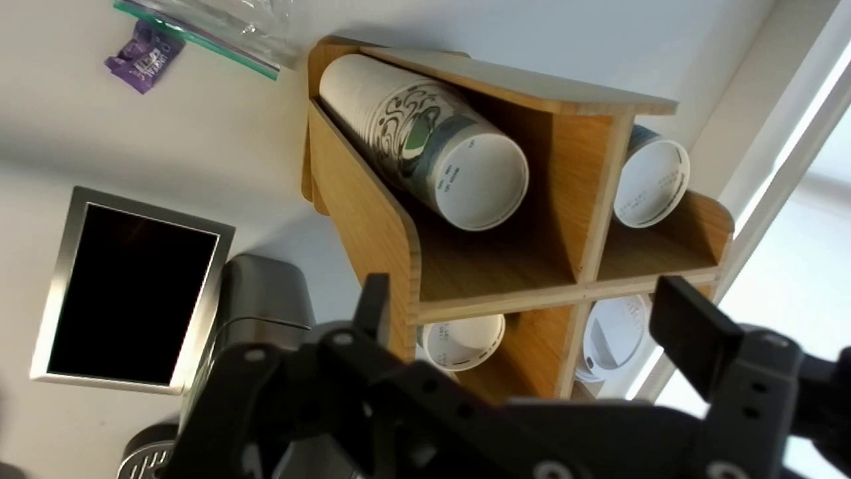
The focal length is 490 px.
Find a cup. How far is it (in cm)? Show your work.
Location: (657, 168)
Edge pixels: (642, 228), (664, 138)
Size in the image = √((664 - 642)² + (228 - 138)²) = 93 px
True size ≈ 6.5 cm
Distance from the camera = focal length × true size / size in the image = 490 × 6.5 / 93 = 34.2 cm
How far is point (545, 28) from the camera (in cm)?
72.0
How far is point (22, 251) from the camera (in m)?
0.601
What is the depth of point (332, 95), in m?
0.511
